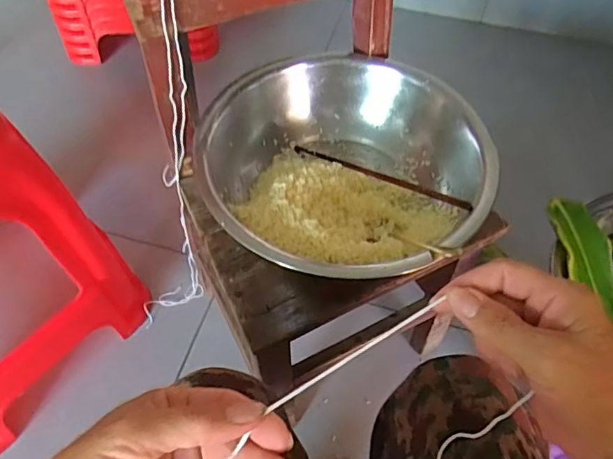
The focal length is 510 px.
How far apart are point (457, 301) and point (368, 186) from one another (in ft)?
1.114

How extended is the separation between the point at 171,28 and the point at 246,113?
111mm

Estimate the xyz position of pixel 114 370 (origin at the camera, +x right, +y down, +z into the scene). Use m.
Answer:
(-0.317, 0.234, 0.850)

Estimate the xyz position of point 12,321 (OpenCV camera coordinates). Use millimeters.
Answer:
(-483, 152, 846)

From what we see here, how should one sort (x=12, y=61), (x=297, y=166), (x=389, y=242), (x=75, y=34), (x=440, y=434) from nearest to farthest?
(x=440, y=434) → (x=389, y=242) → (x=297, y=166) → (x=75, y=34) → (x=12, y=61)

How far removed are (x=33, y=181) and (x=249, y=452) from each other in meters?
0.515

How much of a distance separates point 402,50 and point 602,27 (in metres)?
0.540

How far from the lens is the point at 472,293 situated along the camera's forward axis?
288 mm

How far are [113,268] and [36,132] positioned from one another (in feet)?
3.565

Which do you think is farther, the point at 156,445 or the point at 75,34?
the point at 75,34

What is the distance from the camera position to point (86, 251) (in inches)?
29.33

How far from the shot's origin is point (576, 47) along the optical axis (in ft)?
4.687

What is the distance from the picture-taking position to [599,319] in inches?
10.45

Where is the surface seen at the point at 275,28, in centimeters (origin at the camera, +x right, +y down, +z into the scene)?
(-9.3, -60.5, 154.3)

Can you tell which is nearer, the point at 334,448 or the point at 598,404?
the point at 598,404

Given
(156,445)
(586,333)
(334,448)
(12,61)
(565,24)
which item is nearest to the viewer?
(156,445)

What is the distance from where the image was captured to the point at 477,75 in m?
1.380

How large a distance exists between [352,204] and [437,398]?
0.255 meters

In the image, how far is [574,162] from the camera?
45.43 inches

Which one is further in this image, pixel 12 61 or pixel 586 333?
pixel 12 61

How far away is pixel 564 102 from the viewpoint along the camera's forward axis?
1.324 meters

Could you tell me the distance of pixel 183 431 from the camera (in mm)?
238

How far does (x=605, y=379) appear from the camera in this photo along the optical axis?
0.241 metres
